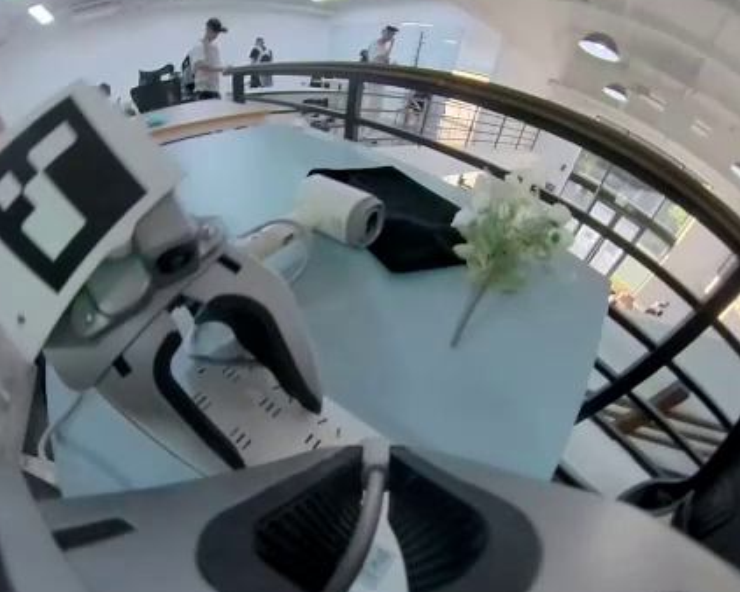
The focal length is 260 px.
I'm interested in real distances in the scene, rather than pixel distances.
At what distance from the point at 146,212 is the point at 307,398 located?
0.130 meters

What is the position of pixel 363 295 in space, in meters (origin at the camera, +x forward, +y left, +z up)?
(0.304, 0.007, 0.001)

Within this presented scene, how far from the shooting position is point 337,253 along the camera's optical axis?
35.1cm

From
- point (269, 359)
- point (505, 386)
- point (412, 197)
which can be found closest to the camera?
point (269, 359)

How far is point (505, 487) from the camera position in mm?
57

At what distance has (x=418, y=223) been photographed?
0.395 meters

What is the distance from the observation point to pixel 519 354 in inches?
10.66

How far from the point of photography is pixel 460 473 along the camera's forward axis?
71 mm

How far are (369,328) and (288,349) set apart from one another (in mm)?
129

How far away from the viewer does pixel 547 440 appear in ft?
0.663

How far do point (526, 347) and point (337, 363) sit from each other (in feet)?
0.718

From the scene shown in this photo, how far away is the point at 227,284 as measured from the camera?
0.435 feet

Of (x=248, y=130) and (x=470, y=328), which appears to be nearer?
(x=470, y=328)

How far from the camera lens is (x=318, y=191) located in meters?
0.344

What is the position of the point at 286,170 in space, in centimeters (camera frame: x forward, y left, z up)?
(55.1, 18.5, 27.9)

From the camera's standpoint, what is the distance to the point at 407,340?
0.874 ft

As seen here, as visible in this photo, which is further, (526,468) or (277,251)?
(277,251)

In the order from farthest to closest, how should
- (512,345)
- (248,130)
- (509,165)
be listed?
1. (509,165)
2. (248,130)
3. (512,345)

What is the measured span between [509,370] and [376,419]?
15.4 cm

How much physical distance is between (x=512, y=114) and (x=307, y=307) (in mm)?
770

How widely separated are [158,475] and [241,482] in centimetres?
15.9

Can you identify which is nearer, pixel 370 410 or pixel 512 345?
pixel 370 410

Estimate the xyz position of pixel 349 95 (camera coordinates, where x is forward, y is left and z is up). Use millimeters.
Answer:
(986, 91, 856)
